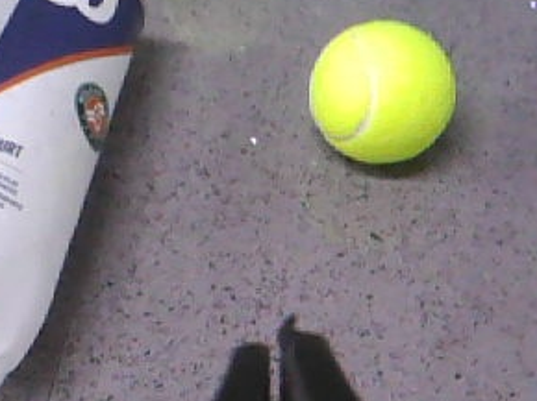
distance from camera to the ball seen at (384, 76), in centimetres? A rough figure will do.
40 centimetres

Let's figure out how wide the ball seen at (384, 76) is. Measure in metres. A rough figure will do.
0.07 metres

